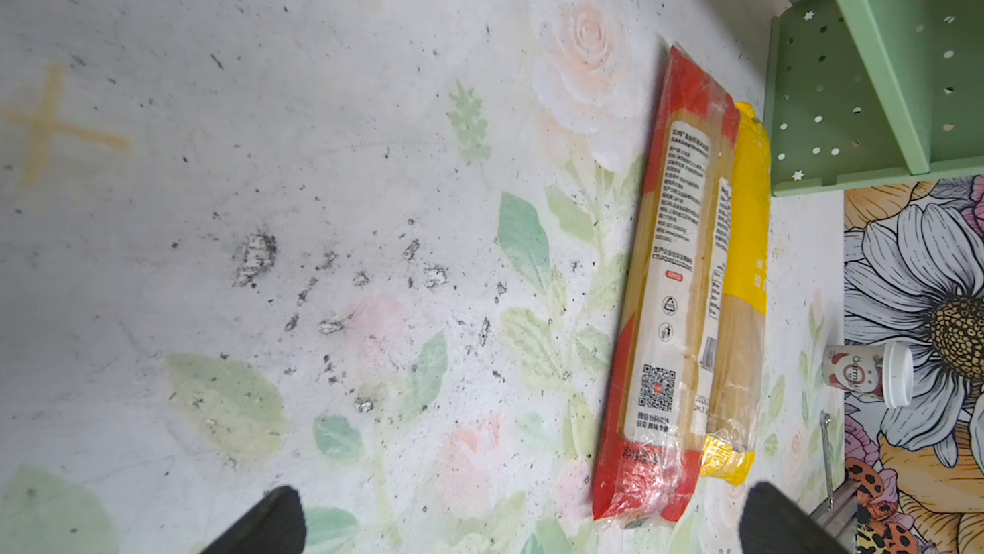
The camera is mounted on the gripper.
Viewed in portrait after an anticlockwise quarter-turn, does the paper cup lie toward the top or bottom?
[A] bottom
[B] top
B
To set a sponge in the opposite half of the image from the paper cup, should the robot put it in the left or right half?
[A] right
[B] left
B
